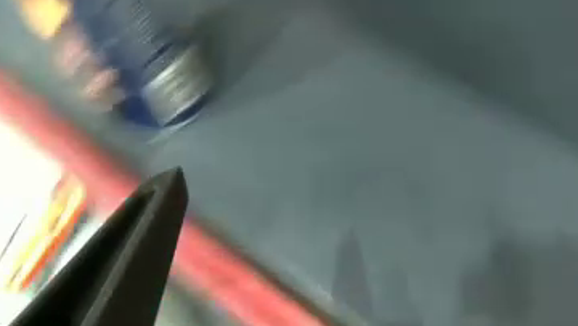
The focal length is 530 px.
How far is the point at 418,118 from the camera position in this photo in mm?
242

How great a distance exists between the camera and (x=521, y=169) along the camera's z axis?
0.22 m

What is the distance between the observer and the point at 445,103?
0.24 m

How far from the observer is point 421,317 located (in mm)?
208

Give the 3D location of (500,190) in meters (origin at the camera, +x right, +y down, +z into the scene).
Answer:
(0.093, 0.012, 0.221)

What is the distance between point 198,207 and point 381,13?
0.13 m

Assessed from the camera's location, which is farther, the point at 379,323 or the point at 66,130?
the point at 66,130

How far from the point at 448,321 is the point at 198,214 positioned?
0.12 meters

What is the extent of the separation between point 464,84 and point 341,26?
70 mm

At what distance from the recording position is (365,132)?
0.805 feet

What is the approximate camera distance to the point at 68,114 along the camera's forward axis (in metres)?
0.29

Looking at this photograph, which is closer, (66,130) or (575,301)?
(575,301)

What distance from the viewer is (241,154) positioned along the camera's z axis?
0.846 feet

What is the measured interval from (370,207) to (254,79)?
0.299 feet

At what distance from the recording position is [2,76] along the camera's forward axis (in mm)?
314

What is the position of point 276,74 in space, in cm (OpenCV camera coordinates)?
(-0.5, -4.4, 26.9)

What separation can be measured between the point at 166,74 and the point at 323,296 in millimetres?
125

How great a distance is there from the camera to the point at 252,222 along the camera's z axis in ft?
0.80

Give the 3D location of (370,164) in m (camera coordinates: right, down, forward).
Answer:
(0.038, 0.001, 0.239)

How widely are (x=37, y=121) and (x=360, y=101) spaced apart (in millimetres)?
173
